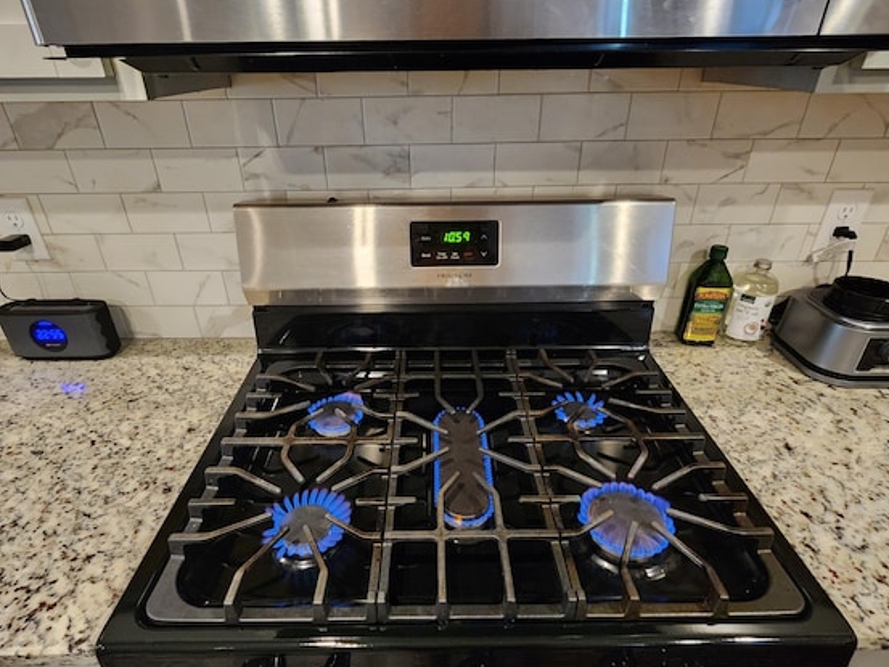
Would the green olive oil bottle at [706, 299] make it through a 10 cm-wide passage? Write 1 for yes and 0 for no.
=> 1
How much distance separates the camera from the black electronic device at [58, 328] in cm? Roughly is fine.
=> 116 cm.
